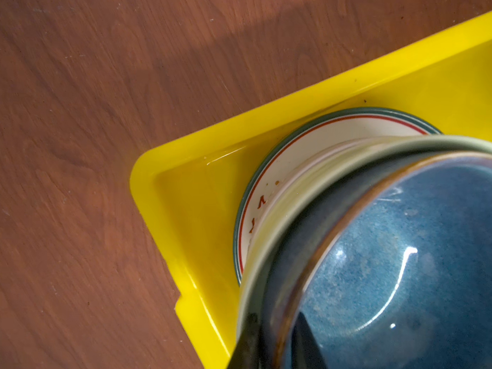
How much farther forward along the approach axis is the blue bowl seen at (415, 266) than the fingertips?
around 46 millimeters
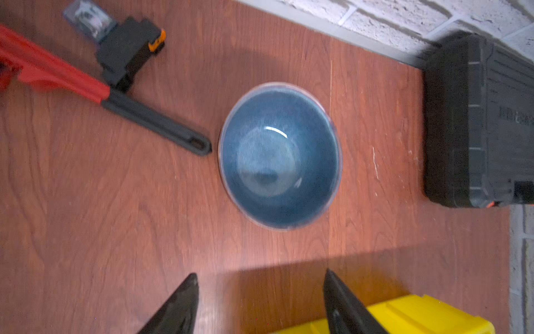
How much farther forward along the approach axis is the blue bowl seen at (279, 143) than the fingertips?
around 181 millimeters
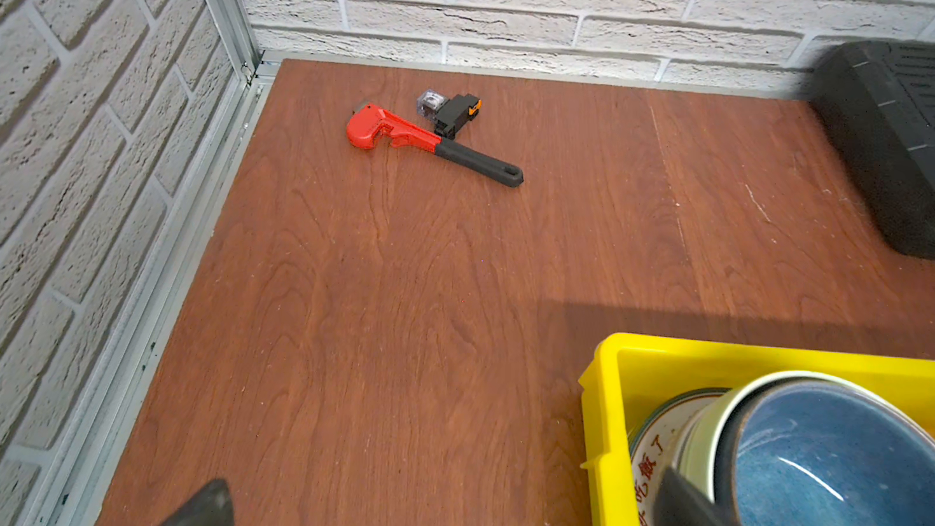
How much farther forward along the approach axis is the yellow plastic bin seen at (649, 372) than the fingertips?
around 188 millimeters
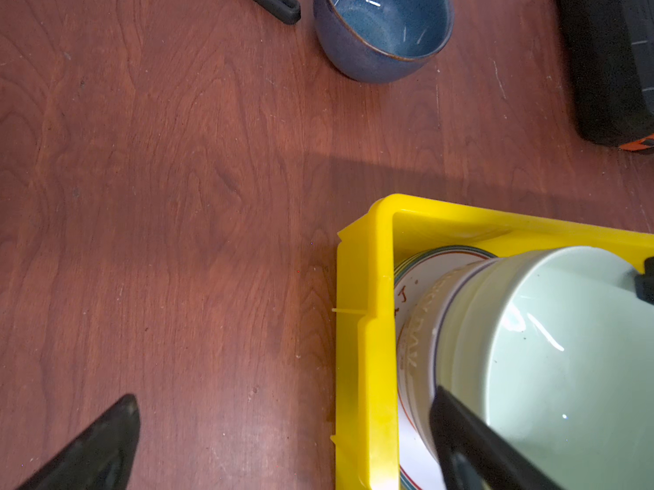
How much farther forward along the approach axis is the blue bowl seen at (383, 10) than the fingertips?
around 354 millimeters
